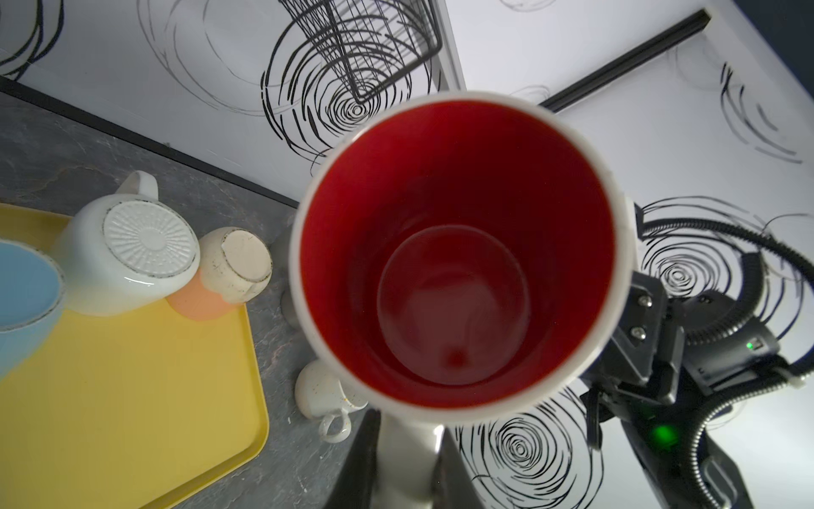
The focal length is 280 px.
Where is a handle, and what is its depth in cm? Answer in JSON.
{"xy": [340, 435], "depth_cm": 39.3}
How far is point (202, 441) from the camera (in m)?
0.311
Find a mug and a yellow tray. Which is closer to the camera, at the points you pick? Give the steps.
Mug: pixel (326, 401), depth ≈ 41.4 cm
Yellow tray: pixel (134, 414), depth ≈ 27.0 cm
Comparison: 27.0 < 41.4
Answer: yellow tray
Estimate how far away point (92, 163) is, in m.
0.323
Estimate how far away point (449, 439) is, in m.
0.071
